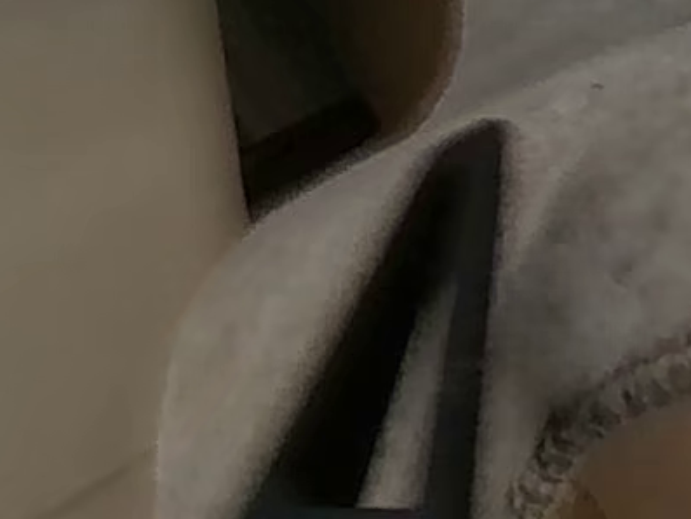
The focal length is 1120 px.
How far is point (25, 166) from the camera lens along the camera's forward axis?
440 mm

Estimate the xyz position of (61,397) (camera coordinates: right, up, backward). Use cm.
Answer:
(-14.0, -7.1, -62.8)

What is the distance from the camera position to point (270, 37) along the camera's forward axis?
888 millimetres

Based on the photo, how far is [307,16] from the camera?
84.3 cm

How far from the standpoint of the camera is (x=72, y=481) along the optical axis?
75.0 centimetres

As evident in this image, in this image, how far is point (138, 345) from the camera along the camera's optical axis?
621 mm

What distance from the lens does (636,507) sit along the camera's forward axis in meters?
0.731

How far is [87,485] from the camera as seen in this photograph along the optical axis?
2.567ft

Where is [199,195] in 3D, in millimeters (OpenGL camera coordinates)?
(-61, 28, -522)

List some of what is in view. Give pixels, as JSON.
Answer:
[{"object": "hem", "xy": [604, 394]}]

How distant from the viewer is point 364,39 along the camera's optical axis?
728mm
